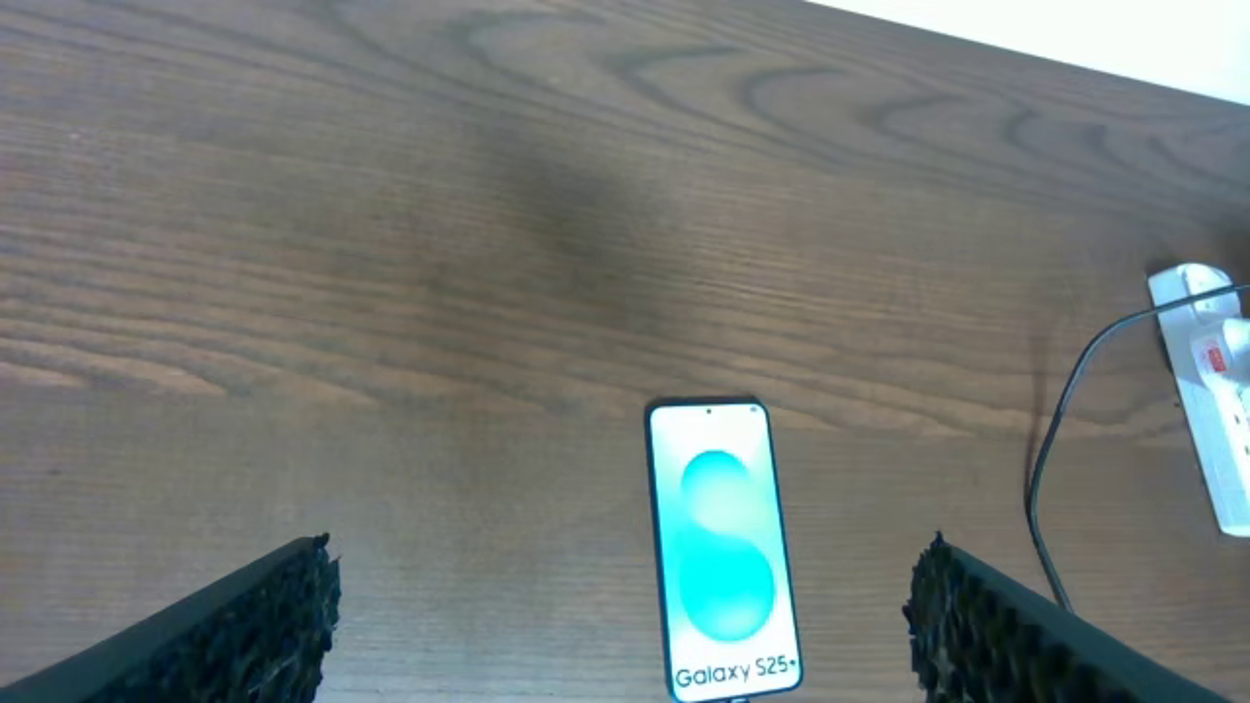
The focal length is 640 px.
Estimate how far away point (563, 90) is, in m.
0.422
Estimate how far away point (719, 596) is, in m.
0.342
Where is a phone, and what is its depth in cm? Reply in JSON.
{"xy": [723, 559], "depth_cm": 34.9}
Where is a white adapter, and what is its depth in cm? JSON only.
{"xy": [1204, 329], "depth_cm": 46.6}
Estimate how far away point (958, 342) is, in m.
0.445
